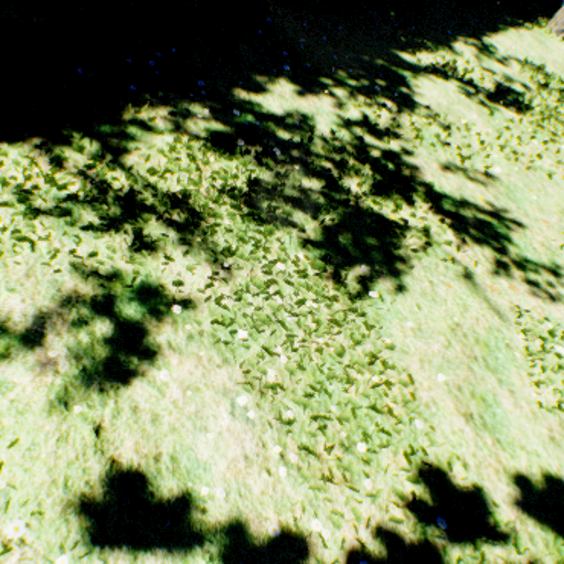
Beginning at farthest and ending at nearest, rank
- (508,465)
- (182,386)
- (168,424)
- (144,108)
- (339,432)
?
(144,108), (508,465), (339,432), (182,386), (168,424)

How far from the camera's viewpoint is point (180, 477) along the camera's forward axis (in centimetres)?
321

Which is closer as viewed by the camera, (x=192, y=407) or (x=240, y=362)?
(x=192, y=407)

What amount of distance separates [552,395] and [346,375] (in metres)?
2.47

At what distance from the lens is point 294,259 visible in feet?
16.1

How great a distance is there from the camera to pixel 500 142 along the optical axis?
861 centimetres

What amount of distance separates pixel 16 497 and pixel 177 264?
2.18m

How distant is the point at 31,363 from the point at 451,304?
4.22 metres

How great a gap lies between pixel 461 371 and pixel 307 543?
2425 millimetres

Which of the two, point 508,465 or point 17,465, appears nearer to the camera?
point 17,465

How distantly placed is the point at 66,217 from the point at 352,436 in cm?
303

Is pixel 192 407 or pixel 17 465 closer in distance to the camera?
pixel 17 465

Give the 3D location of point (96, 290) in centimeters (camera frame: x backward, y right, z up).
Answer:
(-381, -148, -7)

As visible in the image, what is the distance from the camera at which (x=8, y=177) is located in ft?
13.5

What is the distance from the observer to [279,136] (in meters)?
6.13

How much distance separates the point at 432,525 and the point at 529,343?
2700 mm

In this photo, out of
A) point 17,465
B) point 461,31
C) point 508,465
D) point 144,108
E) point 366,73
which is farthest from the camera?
point 461,31

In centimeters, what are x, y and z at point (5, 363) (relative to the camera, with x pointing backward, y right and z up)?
(-320, -188, -56)

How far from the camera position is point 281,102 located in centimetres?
662

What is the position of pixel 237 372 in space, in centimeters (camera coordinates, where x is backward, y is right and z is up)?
(-387, -37, -73)

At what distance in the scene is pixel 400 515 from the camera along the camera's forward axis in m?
3.69

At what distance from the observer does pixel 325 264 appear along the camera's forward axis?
497 cm

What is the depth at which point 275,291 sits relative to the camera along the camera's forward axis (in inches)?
177
